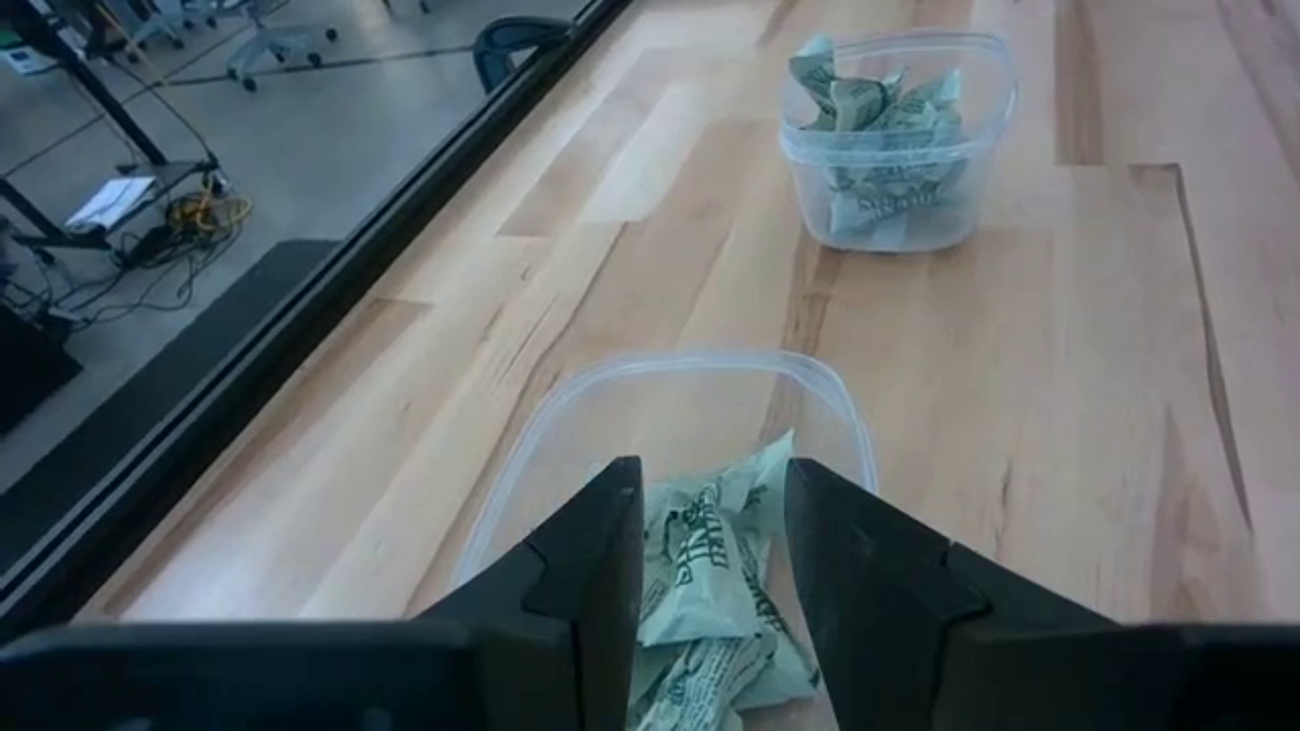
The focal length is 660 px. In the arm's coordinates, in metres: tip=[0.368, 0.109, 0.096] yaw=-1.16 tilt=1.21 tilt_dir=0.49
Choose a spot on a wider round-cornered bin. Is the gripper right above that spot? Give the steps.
Wider round-cornered bin: at (927, 51)
Where the gripper would land: (761, 656)
Gap right in the image ≈ 0.102 m
Gap up in the image ≈ 0.219 m
Image right, in the arm's axes = (cos(yaw), sin(yaw)) = (cos(-1.16), sin(-1.16)) = (0.399, -0.917)
Image up, in the arm's axes = (-sin(yaw), cos(yaw)) = (0.917, 0.399)
Move = gap right × image right + gap up × image up = 0.102 × (0.399, -0.917) + 0.219 × (0.917, 0.399) = (0.242, -0.006) m
New position = tip + move = (0.368, 0.109) + (0.242, -0.006) = (0.610, 0.103) m
Distance to move = √(0.242² + (-0.006)²) = 0.242 m
Lined up (within 0.02 m)? 0.242 ≥ 0.02, so no
